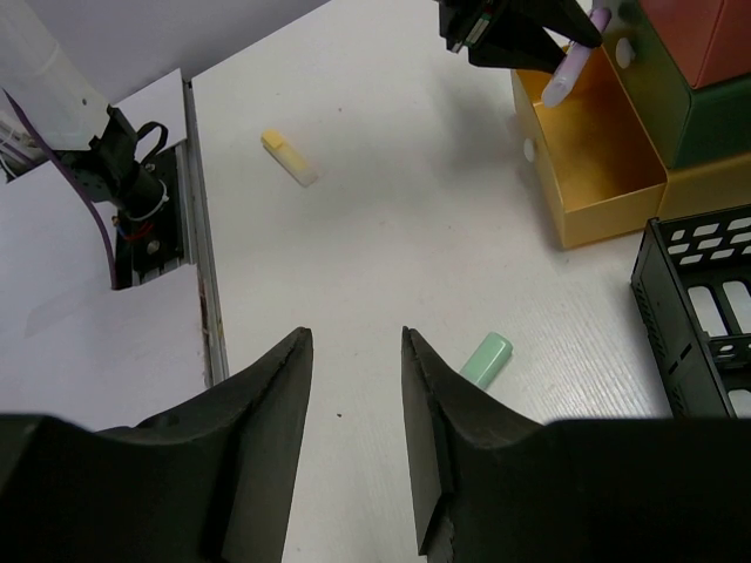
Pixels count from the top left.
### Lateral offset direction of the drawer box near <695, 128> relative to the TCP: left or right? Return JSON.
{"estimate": "right"}

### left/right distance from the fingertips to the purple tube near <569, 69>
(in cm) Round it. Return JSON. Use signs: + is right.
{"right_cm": 14}

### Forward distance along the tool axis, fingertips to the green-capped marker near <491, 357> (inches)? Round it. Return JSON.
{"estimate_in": 4}

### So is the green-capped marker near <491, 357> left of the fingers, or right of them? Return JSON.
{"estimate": "right"}

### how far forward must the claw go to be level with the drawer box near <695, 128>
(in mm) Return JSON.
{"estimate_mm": 177}

